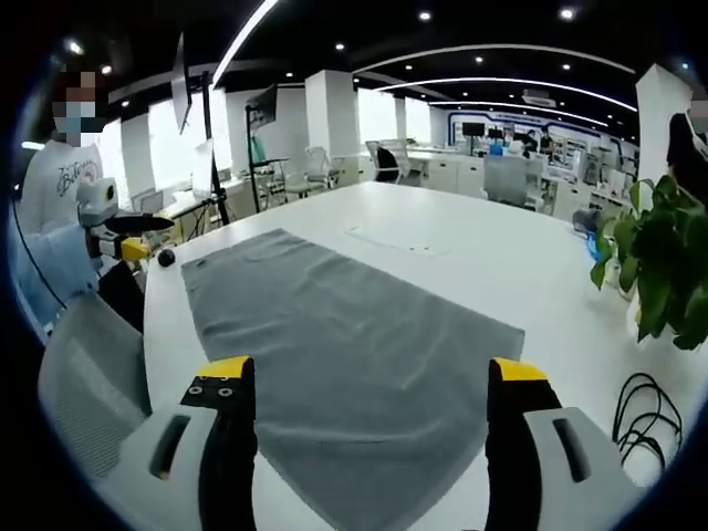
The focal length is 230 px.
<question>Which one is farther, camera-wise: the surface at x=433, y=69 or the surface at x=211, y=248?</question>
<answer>The surface at x=433, y=69 is more distant.</answer>
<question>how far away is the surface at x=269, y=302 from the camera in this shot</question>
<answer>It's 37.9 centimeters away.</answer>
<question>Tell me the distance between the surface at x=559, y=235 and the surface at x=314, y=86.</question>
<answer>That's roughly 514.9 centimeters.</answer>
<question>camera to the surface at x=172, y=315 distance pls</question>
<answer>Roughly 34.1 centimeters from the viewpoint.</answer>
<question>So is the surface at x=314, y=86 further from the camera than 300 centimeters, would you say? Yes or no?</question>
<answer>yes</answer>
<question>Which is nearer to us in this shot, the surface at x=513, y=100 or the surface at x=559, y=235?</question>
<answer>Going with the surface at x=559, y=235.</answer>
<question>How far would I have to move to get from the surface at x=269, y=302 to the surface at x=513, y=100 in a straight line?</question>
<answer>Straight line: 777.7 centimeters.</answer>
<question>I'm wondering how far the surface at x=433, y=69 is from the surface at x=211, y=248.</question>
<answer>Roughly 596.5 centimeters.</answer>
